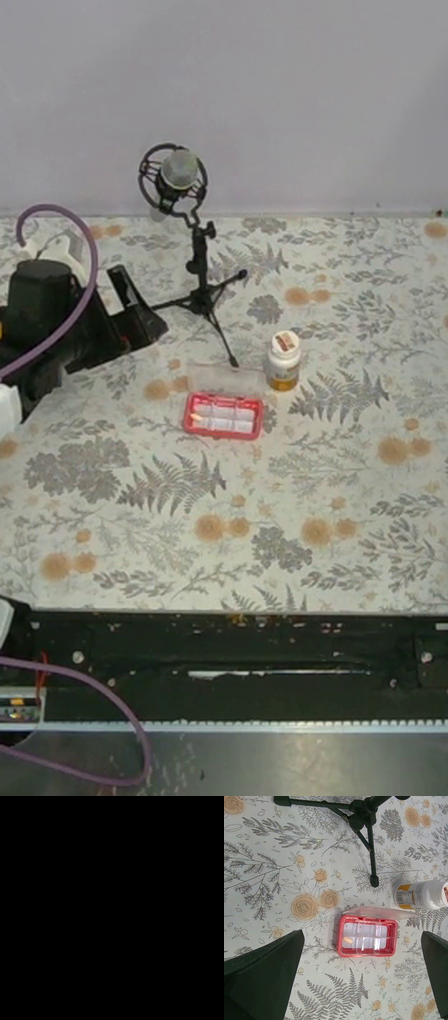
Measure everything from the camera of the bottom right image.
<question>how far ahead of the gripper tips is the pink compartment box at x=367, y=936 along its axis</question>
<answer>Looks like 10.9 cm.</answer>
